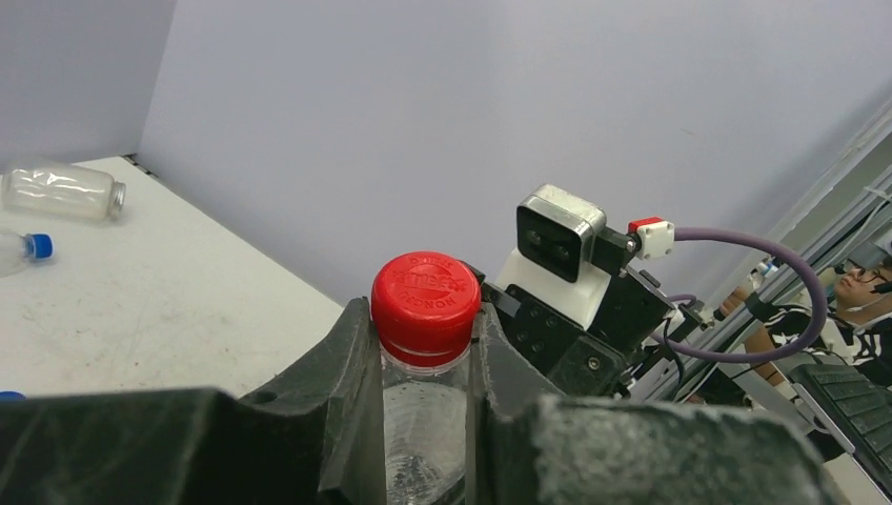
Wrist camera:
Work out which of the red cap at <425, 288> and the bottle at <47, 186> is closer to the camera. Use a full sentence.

Out of the red cap at <425, 288> and the bottle at <47, 186>, closest to the camera is the red cap.

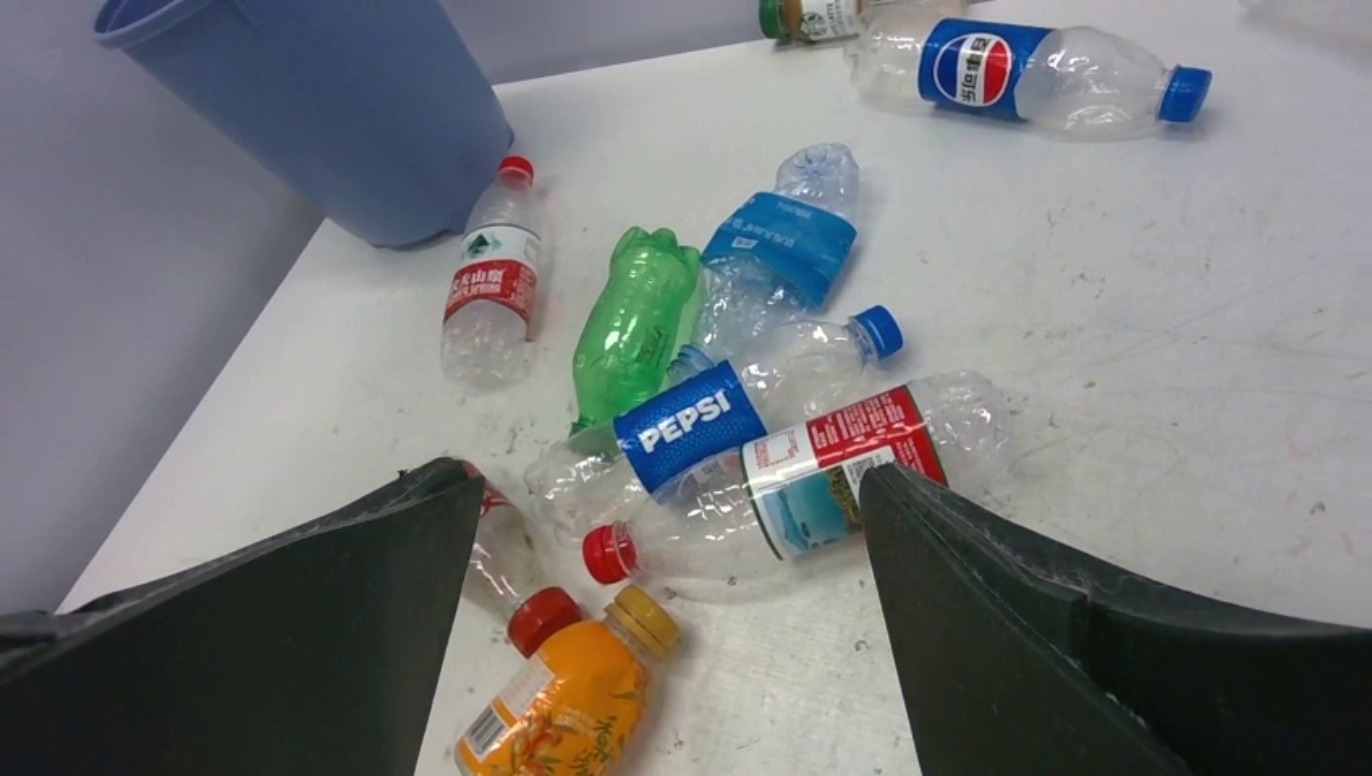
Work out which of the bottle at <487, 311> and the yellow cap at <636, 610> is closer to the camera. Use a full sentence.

Out of the bottle at <487, 311> and the yellow cap at <636, 610>, closest to the camera is the yellow cap.

